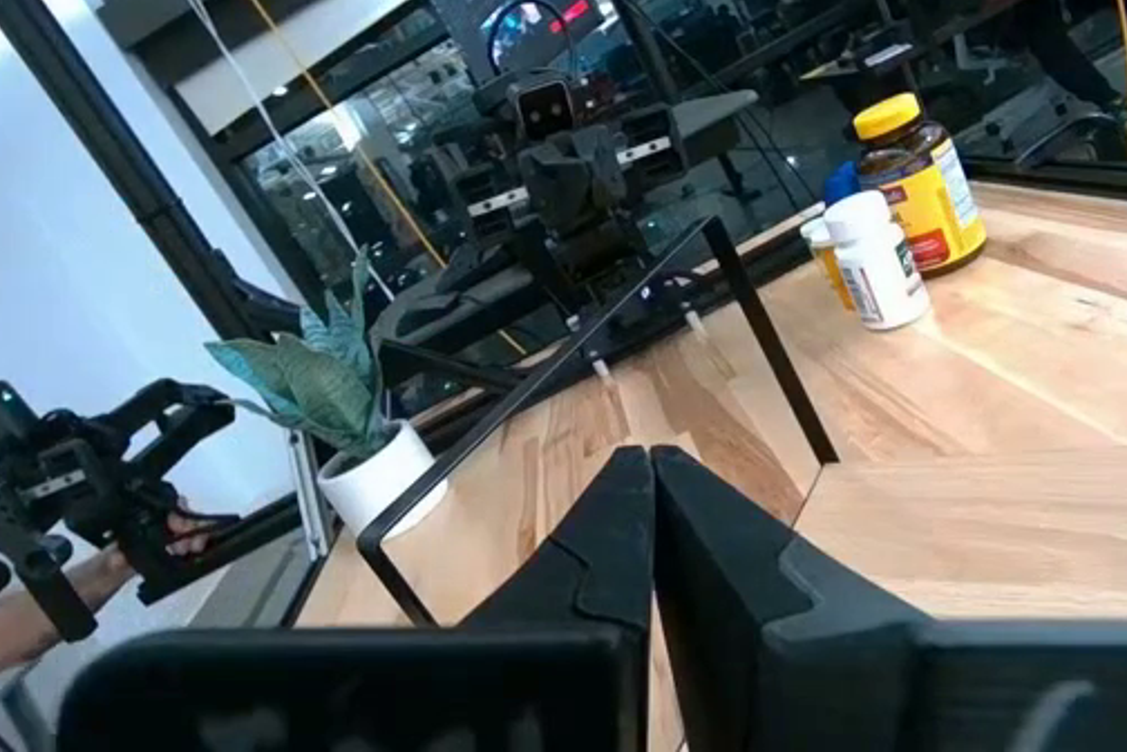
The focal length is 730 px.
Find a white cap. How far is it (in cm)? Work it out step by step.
Position in the image: (859, 213)
Endpoints: (827, 228), (885, 205)
Span in the image = √((885 - 827)² + (228 - 205)²) = 62 px
True span ≈ 4.2 cm
Depth = focal length × true span / span in the image = 730 × 4.2 / 62 = 49.5 cm
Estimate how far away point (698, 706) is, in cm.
7.8
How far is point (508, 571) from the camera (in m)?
0.496
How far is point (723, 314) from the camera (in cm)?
72.6
